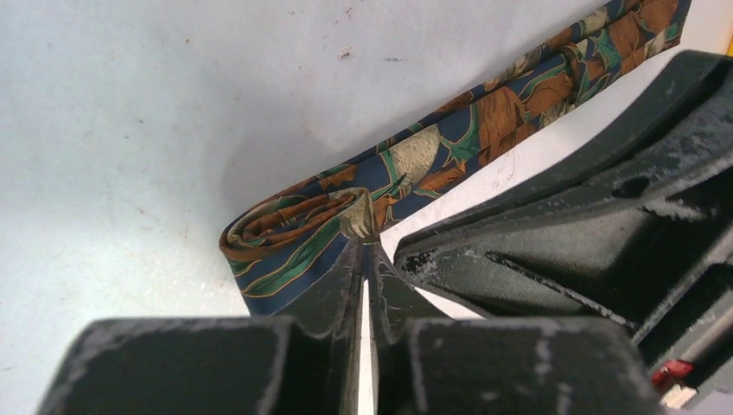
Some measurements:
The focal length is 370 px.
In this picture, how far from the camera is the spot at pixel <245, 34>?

6.3 inches.

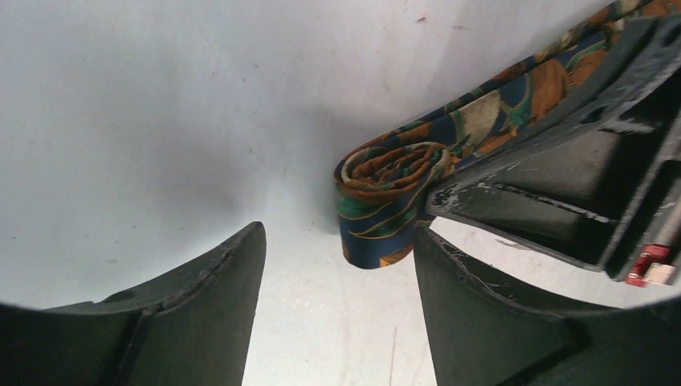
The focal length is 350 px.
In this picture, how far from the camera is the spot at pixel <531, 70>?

9.0 inches.

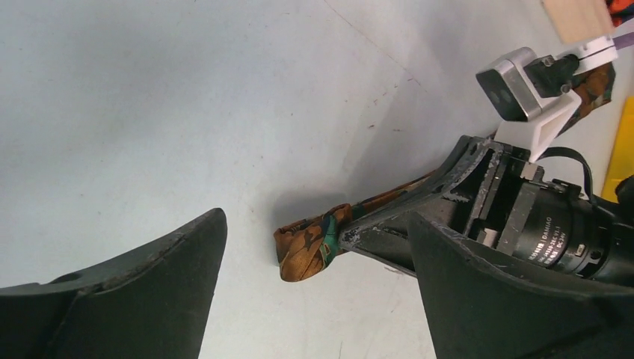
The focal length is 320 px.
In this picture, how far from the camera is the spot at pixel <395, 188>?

11.4 inches.

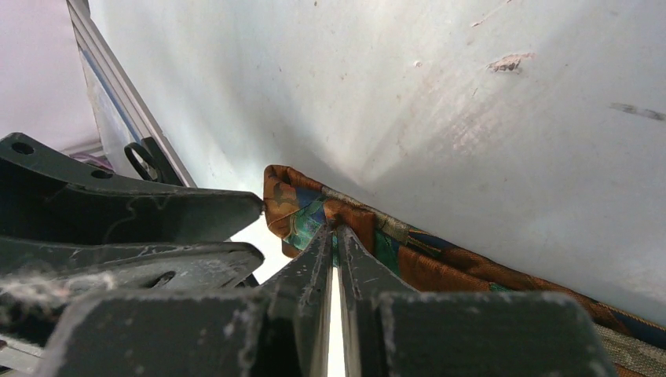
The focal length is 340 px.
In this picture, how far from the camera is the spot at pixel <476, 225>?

4.3 inches.

